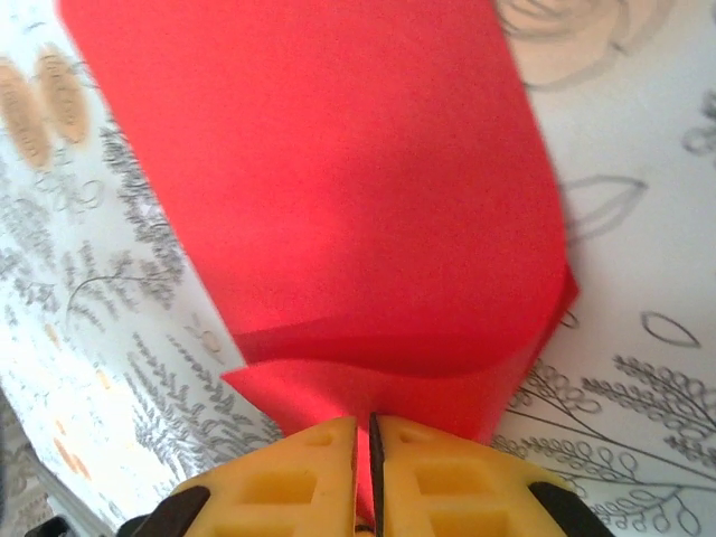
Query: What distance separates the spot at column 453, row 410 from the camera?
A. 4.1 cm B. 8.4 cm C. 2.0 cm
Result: B. 8.4 cm
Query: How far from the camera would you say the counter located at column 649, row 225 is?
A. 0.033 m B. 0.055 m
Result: B. 0.055 m
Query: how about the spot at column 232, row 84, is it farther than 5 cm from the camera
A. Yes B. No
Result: A. Yes
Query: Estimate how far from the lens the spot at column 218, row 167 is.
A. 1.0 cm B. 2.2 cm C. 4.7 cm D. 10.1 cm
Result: D. 10.1 cm
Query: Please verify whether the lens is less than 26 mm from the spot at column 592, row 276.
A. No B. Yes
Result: A. No
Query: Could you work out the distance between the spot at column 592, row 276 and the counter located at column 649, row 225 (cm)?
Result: 1.0 cm.
